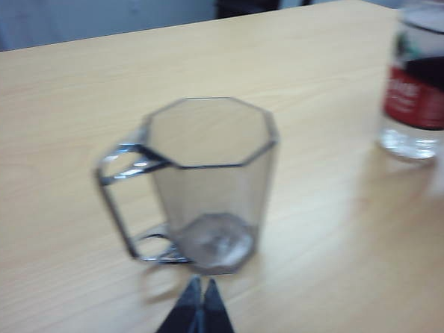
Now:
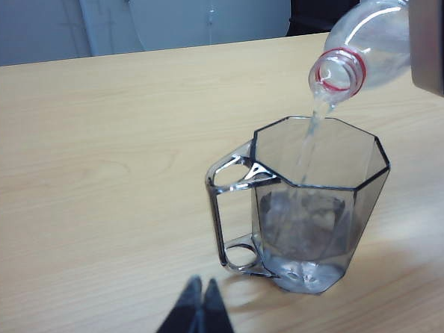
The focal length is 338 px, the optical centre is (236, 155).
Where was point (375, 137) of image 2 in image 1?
[267, 112]
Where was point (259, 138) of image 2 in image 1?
[154, 123]
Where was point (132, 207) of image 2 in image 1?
[39, 211]
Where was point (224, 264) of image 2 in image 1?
[135, 258]
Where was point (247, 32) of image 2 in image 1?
[175, 18]
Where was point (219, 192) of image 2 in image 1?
[107, 183]
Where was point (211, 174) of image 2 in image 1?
[100, 165]
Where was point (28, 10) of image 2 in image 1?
out of view
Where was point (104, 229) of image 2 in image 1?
[6, 238]
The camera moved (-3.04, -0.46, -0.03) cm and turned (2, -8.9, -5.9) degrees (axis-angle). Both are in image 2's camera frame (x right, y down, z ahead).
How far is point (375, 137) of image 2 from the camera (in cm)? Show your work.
Match in image 1: (267, 112)
Lens distortion: small
Corrected for the turn = (267, 112) rotated by (-2, 8.9, 5.9) degrees = (325, 129)
Parallax in x = 325 - 375 = -50 px
Pixels from centre = 325 - 236 = 89 px
Depth = (focal length * move right - pixels from centre * move ahead) / parallax = (338 * (-3.04) - 89 * (-0.03)) / (-50) = (-1027.52 - (-2.67)) / (-50) = -1024.85 / (-50) = 20.5 cm
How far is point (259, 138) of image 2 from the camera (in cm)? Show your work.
Match in image 1: (154, 123)
Lens distortion: small
Corrected for the turn = (154, 123) rotated by (-2, 8.9, 5.9) degrees = (211, 130)
Parallax in x = 211 - 259 = -48 px
Pixels from centre = 211 - 236 = -25 px
Depth = (focal length * move right - pixels from centre * move ahead) / parallax = (338 * (-3.04) - (-25) * (-0.03)) / (-48) = (-1027.52 - 0.75) / (-48) = -1028.27 / (-48) = 21.4 cm
